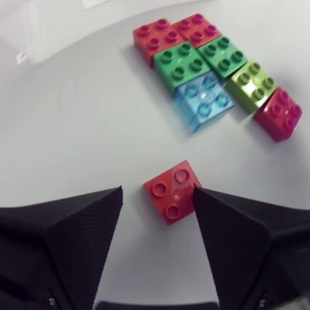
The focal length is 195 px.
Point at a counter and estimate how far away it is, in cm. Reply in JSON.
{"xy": [19, 129], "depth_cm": 14.3}
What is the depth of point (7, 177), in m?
0.14
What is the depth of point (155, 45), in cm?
13.4
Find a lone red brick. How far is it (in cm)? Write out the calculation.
Pixel: (172, 191)
Edges: (154, 206), (199, 180)
Size in the image = sqrt((199 - 154)**2 + (206 - 180)**2) = 52 px
Actual size ~ 3.2 cm
Depth = focal length * actual size / size in the image = 195 * 3.2 / 52 = 12.0 cm
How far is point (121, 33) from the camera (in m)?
0.16
